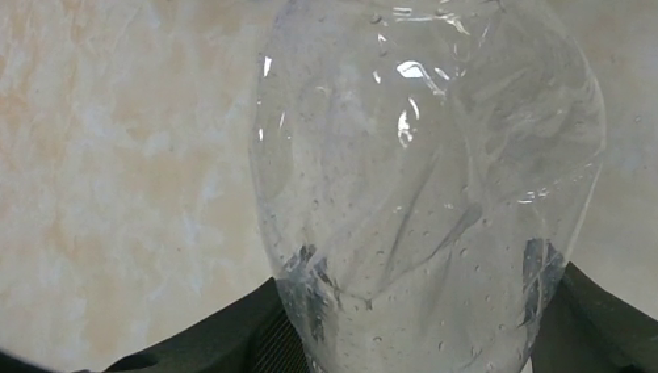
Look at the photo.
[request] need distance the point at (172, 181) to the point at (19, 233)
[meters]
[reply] ~0.166m
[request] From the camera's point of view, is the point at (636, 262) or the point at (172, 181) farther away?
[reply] the point at (172, 181)
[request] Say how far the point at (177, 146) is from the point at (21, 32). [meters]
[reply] ~0.209m
